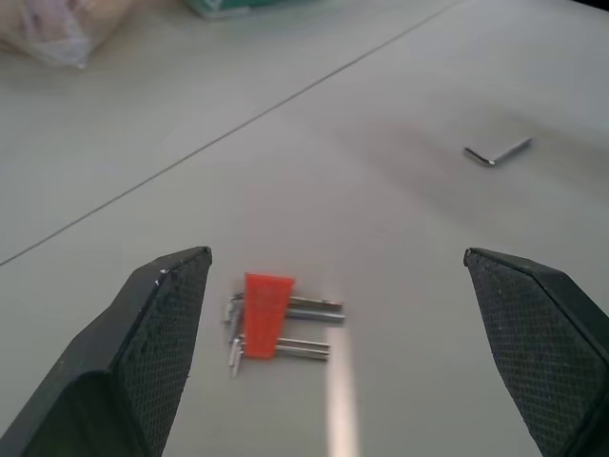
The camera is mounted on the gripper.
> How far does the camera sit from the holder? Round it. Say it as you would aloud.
Twenty-one centimetres
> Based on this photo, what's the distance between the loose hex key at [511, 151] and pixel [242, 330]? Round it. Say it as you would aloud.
Twenty-eight centimetres
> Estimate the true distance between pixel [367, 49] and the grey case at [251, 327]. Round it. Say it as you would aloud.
Not visible
